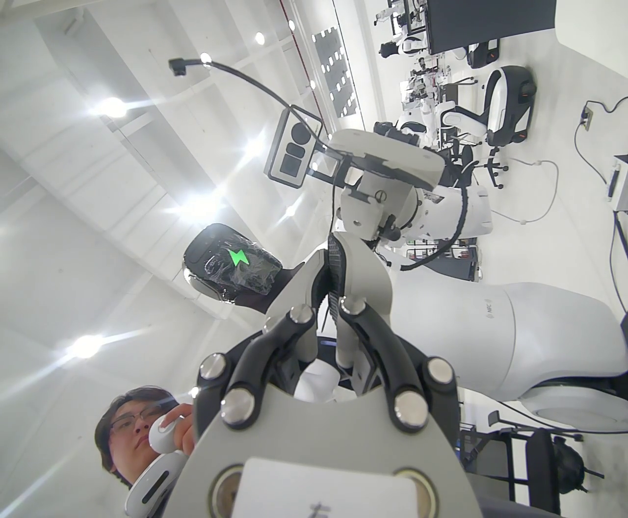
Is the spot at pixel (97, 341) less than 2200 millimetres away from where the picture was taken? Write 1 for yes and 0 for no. 0
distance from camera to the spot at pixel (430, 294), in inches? 16.7 inches
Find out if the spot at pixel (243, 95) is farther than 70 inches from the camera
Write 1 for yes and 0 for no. 1
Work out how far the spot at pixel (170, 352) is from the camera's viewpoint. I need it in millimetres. 3561 millimetres
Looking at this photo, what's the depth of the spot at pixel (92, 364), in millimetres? 2784 millimetres
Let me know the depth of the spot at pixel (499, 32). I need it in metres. 1.133 metres
